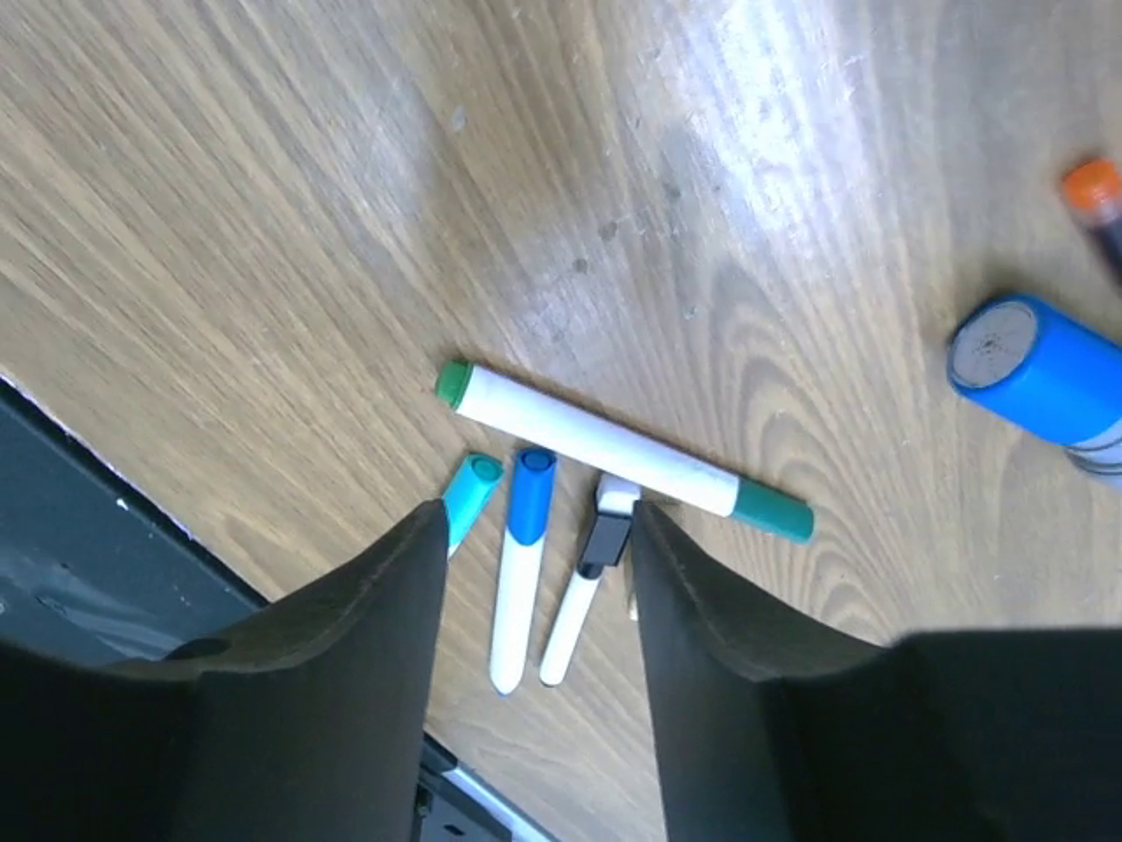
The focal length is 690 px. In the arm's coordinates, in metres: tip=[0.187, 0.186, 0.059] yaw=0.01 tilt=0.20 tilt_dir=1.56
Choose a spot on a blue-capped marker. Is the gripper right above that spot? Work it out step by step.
Blue-capped marker: pixel (535, 465)
Where the gripper would land: (540, 399)
Error right in the picture ≈ -0.002 m
Error up in the picture ≈ -0.024 m
Picture right, in the arm's axes = (cos(yaw), sin(yaw)) = (cos(0.01), sin(0.01)) = (1.000, 0.010)
Picture up, in the arm's axes = (-sin(yaw), cos(yaw)) = (-0.010, 1.000)
Move = error right * picture right + error up * picture up = -0.002 * (1.000, 0.010) + (-0.024) * (-0.010, 1.000) = (-0.002, -0.024) m
Goal = tip + move = (0.187, 0.186) + (-0.002, -0.024) = (0.185, 0.162) m
Distance to move = sqrt((-0.002)^2 + (-0.024)^2) = 0.024 m
Lined up (within 0.02 m)? 0.024 >= 0.02, so no
